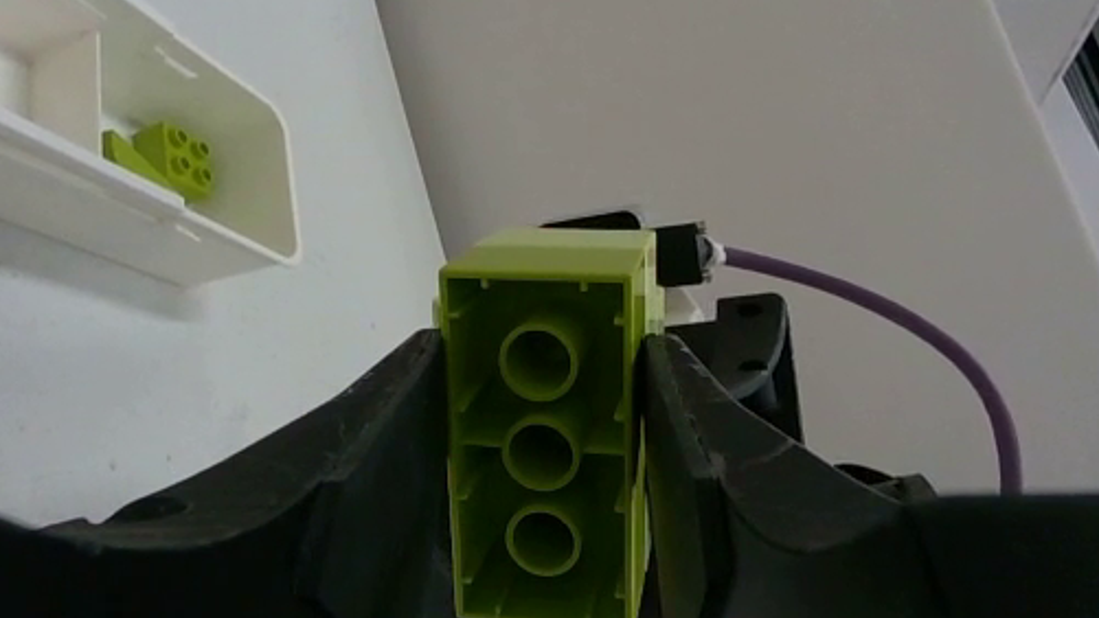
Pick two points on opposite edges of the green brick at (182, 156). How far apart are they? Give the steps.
Actual size ≈ 4.0 cm
Opposite edges: (151, 126), (212, 186)
Size in pixels = √((212 - 151)² + (186 - 126)²) = 86 px
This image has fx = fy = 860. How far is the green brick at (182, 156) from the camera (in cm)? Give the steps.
Depth = focal length · actual size / size in pixels = 860 · 4.0 / 86 = 40.0 cm
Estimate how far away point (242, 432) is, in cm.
44.0
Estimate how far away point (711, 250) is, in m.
0.324
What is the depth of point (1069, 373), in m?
0.709
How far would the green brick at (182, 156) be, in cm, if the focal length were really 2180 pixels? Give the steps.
Depth = focal length · actual size / size in pixels = 2180 · 4.0 / 86 = 101.4 cm
